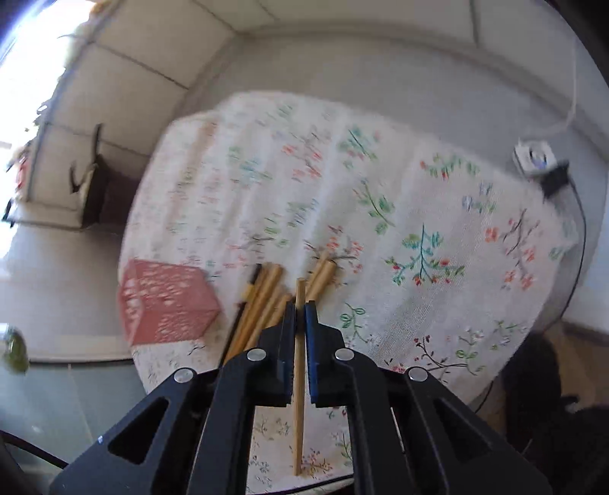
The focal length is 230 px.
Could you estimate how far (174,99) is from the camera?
0.848 metres

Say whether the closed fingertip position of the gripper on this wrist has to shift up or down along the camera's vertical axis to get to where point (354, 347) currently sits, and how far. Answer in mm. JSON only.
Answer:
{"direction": "down", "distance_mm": 37}

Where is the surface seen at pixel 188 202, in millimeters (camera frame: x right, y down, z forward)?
(-168, -74, 316)

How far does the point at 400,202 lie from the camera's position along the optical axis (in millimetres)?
163

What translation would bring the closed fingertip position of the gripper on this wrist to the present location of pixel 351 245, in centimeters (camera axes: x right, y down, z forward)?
(3.9, -4.1, 5.2)

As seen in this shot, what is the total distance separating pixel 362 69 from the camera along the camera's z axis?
18.97 inches

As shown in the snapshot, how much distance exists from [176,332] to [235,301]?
3.11 inches

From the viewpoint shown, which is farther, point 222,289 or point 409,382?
point 222,289

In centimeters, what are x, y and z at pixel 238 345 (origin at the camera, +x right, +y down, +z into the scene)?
(-6.5, 9.6, 22.2)

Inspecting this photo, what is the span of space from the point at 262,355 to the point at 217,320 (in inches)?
7.78

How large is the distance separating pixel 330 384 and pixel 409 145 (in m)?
0.178

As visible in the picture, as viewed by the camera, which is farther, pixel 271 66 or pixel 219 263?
pixel 271 66

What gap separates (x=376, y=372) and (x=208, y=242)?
25.6 cm

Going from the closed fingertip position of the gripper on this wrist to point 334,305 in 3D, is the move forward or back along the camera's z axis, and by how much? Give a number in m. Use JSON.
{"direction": "forward", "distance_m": 0.054}

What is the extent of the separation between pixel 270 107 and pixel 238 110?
7.0cm

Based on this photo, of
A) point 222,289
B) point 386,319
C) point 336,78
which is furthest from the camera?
point 336,78

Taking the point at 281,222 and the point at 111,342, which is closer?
the point at 281,222

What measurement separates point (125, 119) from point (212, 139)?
918 mm

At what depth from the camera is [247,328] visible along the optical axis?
218 millimetres

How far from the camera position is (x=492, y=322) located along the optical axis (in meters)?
0.115

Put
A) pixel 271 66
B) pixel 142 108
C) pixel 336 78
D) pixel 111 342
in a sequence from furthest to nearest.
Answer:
pixel 142 108, pixel 271 66, pixel 336 78, pixel 111 342

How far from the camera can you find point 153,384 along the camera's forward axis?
34.5 centimetres

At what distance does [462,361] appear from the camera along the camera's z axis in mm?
122

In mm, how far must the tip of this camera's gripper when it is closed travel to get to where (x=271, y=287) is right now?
88

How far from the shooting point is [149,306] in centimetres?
17.6

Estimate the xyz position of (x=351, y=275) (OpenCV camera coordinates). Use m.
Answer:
(0.040, 0.018, 0.179)

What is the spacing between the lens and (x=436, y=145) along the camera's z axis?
0.152m
